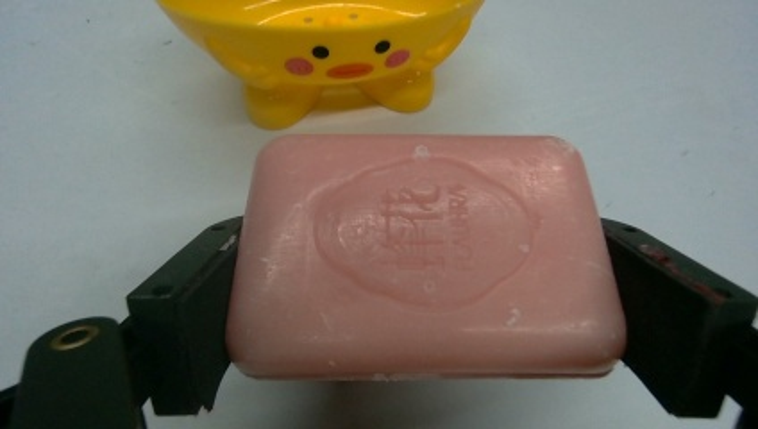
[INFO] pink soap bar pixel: (424, 256)
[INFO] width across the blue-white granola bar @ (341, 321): Not in frame
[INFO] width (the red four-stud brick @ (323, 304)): Not in frame
